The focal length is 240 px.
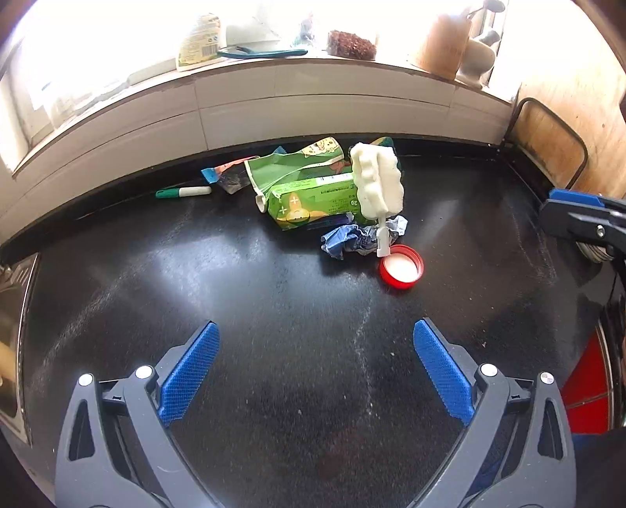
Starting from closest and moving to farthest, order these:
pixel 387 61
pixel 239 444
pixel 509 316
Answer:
pixel 239 444 < pixel 509 316 < pixel 387 61

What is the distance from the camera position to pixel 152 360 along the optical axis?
0.192m

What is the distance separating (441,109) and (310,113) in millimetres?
263

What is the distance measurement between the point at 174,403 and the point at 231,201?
29.6 centimetres

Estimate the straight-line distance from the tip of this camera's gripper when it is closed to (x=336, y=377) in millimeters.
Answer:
110

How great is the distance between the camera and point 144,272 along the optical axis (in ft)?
0.814

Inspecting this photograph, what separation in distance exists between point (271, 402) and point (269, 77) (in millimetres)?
387

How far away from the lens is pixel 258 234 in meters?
0.291

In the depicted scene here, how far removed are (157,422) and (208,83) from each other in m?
0.356

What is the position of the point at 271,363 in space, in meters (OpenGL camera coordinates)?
(-0.040, -0.103, -0.207)

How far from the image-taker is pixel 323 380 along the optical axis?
0.201 metres

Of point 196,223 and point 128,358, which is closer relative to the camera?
point 128,358

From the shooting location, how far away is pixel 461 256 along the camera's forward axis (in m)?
0.290

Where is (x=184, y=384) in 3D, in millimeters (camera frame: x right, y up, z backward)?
(-50, -50, -73)

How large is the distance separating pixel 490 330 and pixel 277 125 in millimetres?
415

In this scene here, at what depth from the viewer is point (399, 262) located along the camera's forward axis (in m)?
0.269

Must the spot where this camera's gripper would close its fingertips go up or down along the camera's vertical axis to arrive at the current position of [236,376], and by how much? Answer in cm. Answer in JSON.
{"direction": "down", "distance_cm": 8.0}

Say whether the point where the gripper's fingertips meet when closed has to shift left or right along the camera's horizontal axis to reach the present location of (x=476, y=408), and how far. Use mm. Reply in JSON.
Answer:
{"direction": "right", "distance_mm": 51}

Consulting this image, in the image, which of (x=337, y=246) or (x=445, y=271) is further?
(x=445, y=271)

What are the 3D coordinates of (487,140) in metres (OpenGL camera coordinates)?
(0.438, 0.286, -0.439)

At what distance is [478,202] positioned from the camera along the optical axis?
364 millimetres

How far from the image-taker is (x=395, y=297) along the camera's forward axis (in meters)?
0.253

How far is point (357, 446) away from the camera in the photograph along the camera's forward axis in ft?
0.538

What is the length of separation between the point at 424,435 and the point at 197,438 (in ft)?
0.712

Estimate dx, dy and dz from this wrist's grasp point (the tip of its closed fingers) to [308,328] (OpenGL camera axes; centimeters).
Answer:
(-0.5, -3.8, -9.9)

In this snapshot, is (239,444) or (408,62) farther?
(408,62)

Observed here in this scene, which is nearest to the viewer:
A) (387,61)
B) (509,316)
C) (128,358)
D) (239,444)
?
(239,444)
